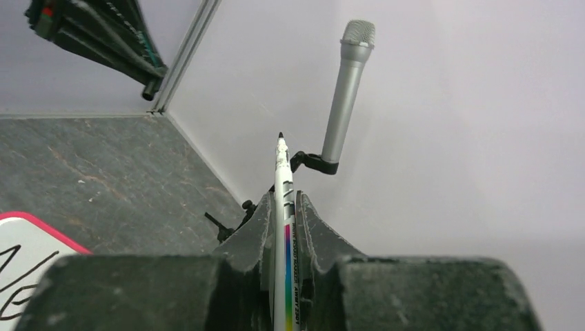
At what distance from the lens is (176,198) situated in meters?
0.69

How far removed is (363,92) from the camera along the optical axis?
25.05 inches

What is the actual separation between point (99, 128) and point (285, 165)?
70.5 centimetres

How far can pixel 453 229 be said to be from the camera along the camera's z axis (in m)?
0.59

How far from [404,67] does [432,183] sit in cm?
23.8

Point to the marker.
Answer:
(281,165)

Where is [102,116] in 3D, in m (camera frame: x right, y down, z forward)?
(-0.468, -0.125, 0.735)

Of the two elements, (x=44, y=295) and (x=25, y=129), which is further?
(x=25, y=129)

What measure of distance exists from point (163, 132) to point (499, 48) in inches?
31.10

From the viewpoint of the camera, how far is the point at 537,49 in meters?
0.48

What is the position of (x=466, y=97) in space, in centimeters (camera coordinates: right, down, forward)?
(32.3, -12.7, 54.4)

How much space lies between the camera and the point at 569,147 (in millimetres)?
485

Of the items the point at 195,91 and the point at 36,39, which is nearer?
the point at 36,39

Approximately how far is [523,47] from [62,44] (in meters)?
0.63

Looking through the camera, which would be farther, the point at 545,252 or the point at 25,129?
the point at 25,129

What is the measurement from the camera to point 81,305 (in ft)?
0.10

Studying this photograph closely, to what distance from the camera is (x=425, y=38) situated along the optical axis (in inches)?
22.06

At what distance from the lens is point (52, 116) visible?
0.64m
